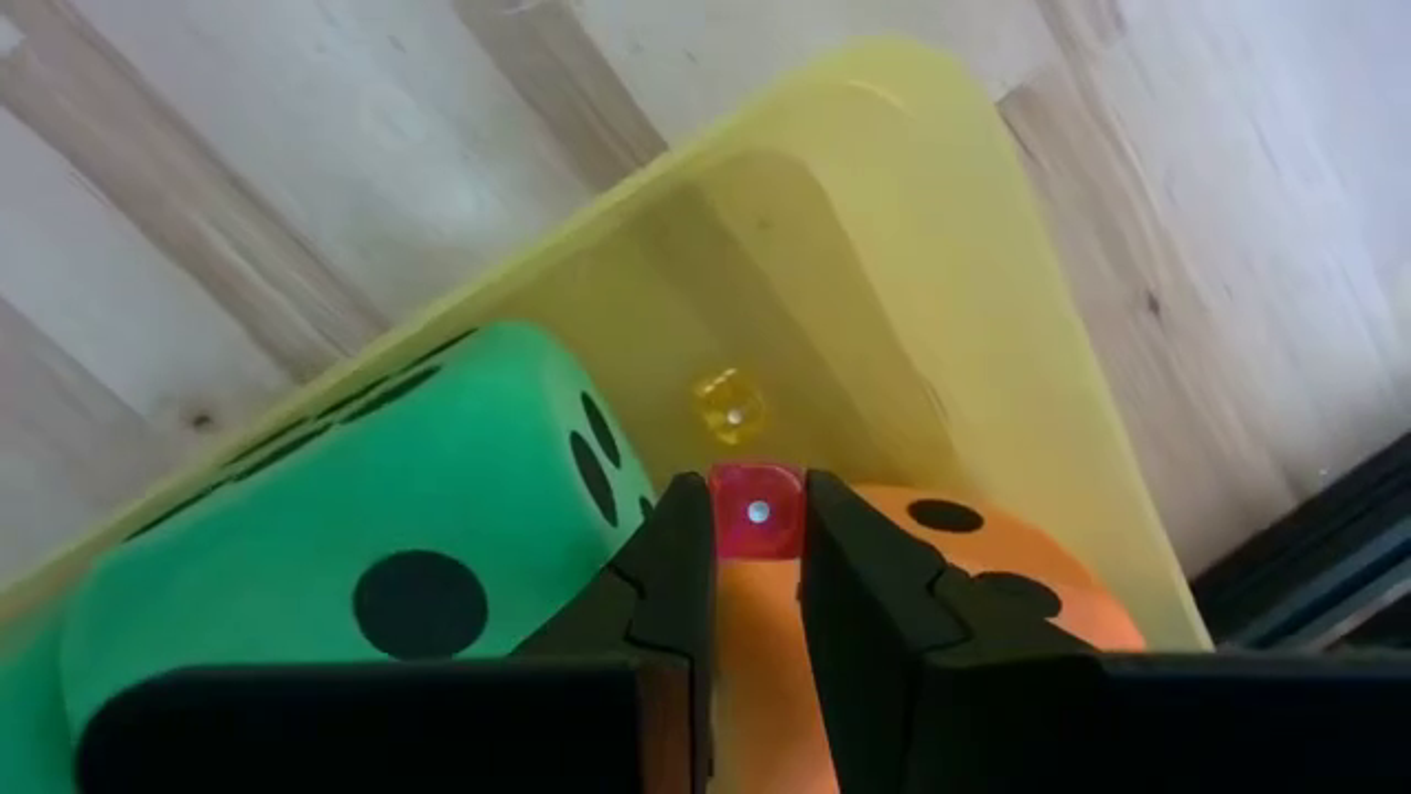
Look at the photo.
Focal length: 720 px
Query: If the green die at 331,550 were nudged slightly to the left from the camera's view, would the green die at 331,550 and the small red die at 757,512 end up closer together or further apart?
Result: Further apart
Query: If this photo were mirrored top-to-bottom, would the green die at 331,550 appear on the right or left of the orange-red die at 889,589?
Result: Left
